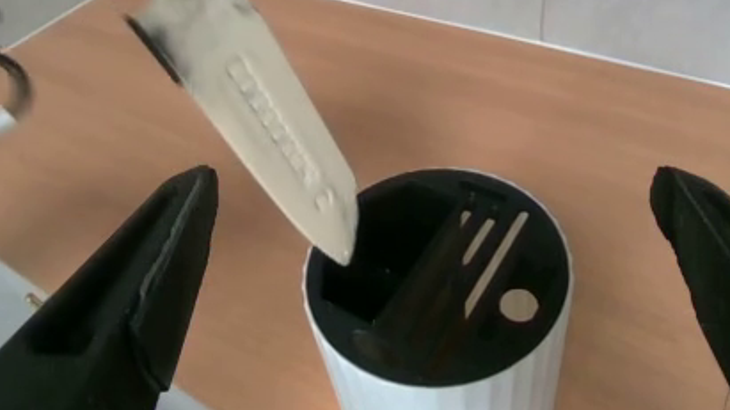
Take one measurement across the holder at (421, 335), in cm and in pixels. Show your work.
Real size ≈ 12.3 cm
Endpoints: (317, 335), (563, 335)
Size in the image = 563 − 317 = 246 px
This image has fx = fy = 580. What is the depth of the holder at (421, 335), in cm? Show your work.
Distance from the camera = focal length × real size ÷ size in the image = 580 × 12.3 ÷ 246 = 29.0 cm
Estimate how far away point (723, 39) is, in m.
0.697
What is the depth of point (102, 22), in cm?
106.9
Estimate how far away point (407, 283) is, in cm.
31.2
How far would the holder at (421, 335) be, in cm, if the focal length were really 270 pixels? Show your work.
Distance from the camera = focal length × real size ÷ size in the image = 270 × 12.3 ÷ 246 = 13.5 cm
